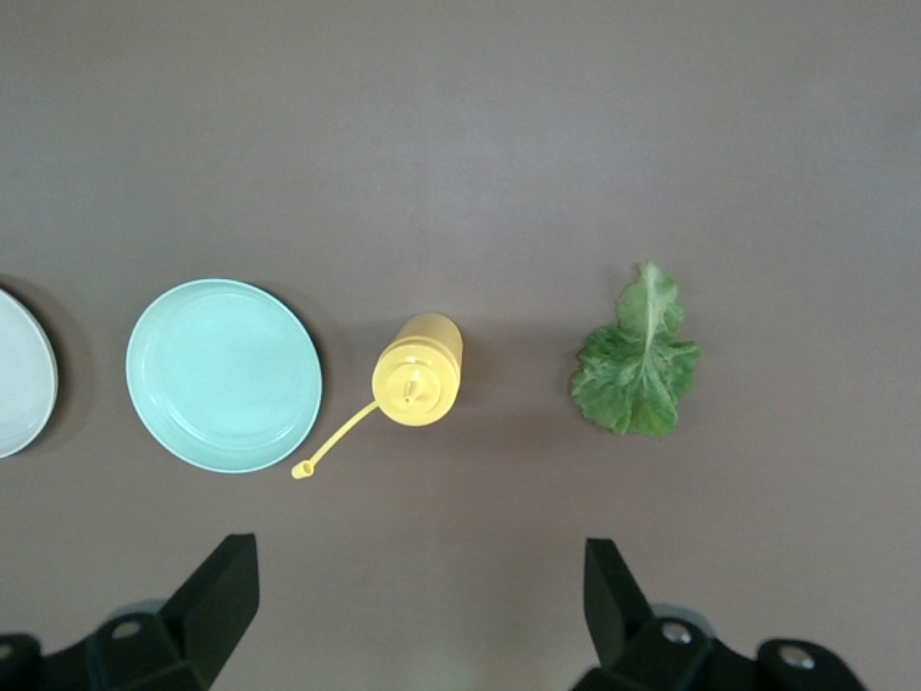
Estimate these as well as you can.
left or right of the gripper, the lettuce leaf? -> right
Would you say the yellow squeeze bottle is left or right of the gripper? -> left
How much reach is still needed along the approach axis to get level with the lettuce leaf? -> 0.375 m
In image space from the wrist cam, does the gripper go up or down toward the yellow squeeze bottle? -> up
